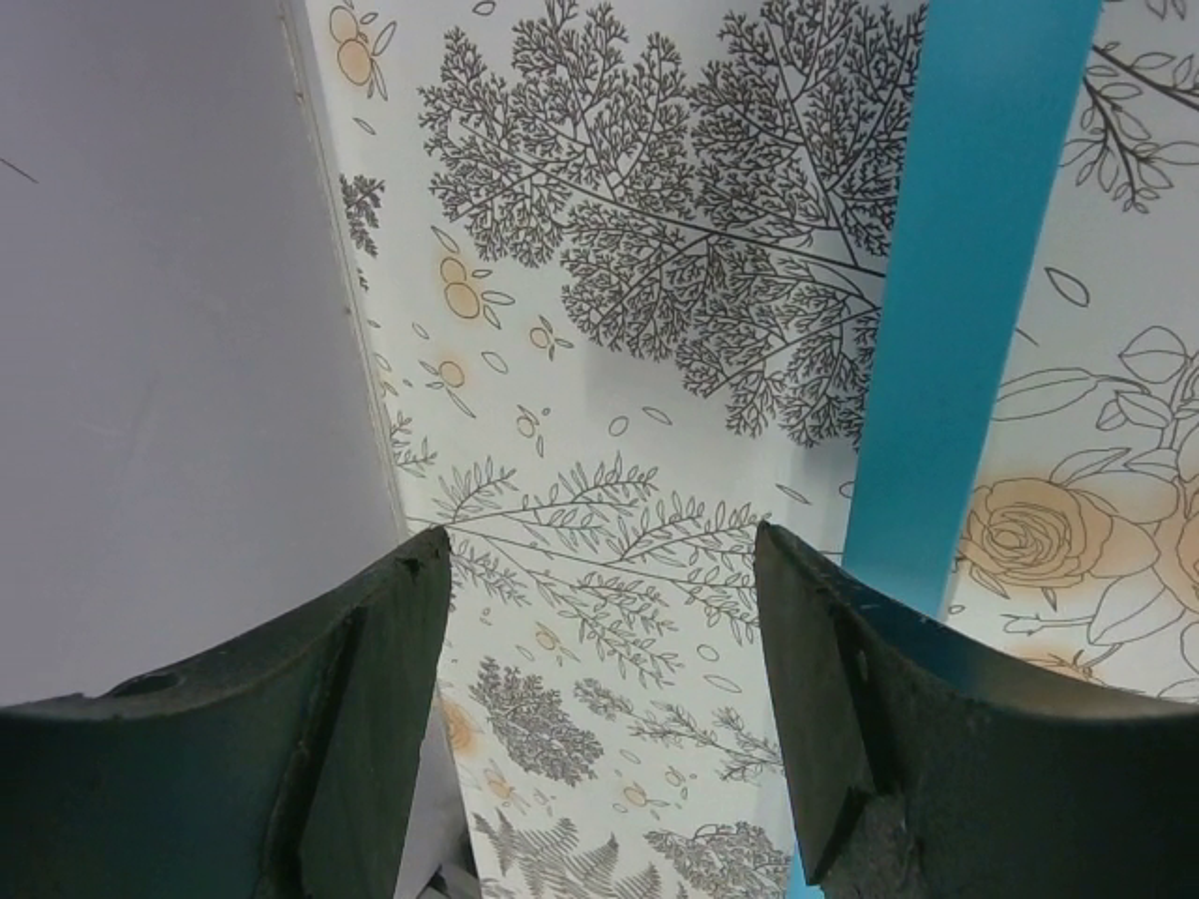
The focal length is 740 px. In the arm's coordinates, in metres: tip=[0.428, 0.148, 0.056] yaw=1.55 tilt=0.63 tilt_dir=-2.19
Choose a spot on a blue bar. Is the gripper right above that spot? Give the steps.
Blue bar: pixel (1001, 64)
Going straight down, the gripper lands at: (686, 460)
Error right in the picture ≈ 0.051 m
Error up in the picture ≈ 0.088 m
Picture right, in the arm's axes = (cos(yaw), sin(yaw)) = (cos(1.55), sin(1.55)) = (0.021, 1.000)
Picture up, in the arm's axes = (-sin(yaw), cos(yaw)) = (-1.000, 0.021)
Move = error right × picture right + error up × picture up = 0.051 × (0.021, 1.000) + 0.088 × (-1.000, 0.021) = (-0.087, 0.053) m
Goal = tip + move = (0.428, 0.148) + (-0.087, 0.053) = (0.341, 0.201) m
Distance to move = √((-0.087)² + 0.053²) = 0.102 m
Lined up (within 0.02 m)? 0.102 ≥ 0.02, so no
